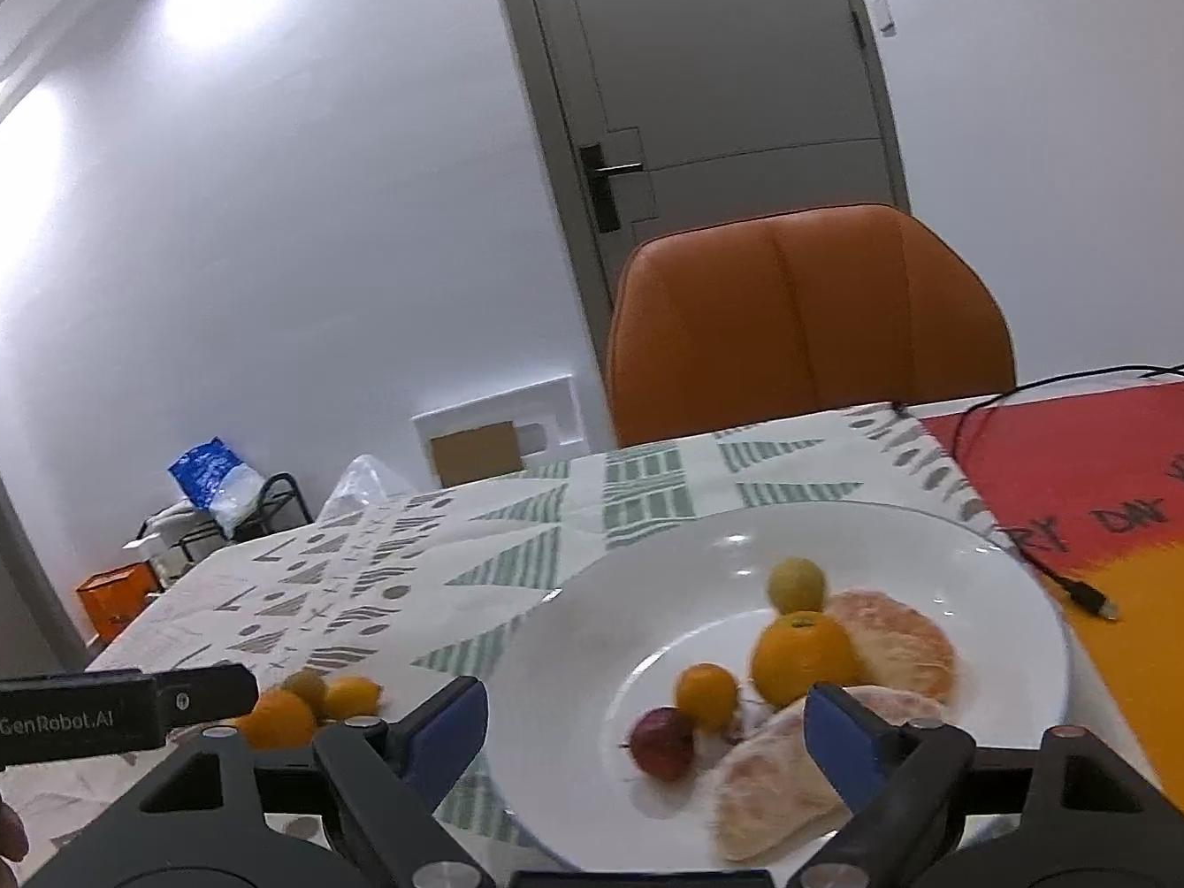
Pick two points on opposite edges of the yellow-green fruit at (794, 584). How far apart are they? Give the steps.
True size ≈ 2.6 cm
Edge pixels: (767, 588), (825, 581)
Size in pixels = √((825 - 767)² + (588 - 581)²) = 58 px
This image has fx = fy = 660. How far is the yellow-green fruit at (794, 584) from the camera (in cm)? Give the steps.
Distance = focal length · true size / size in pixels = 660 · 2.6 / 58 = 29.6 cm
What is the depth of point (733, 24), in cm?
129.8
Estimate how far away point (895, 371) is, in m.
0.742
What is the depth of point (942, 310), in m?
0.692
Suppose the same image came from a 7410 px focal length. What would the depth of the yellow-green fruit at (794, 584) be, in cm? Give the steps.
Distance = focal length · true size / size in pixels = 7410 · 2.6 / 58 = 332.2 cm
